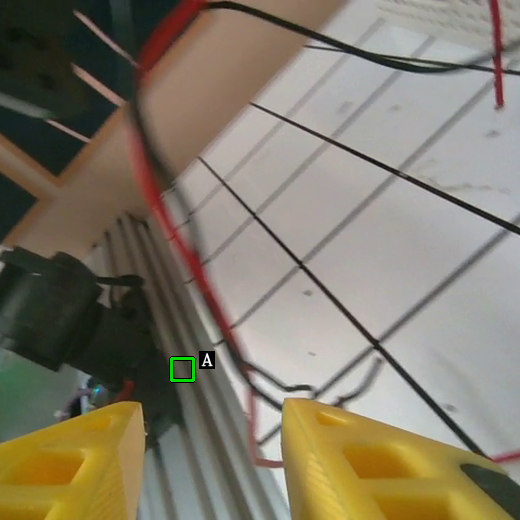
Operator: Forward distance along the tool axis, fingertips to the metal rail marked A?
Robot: about 22.3 cm
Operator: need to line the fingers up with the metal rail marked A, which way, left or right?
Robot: left
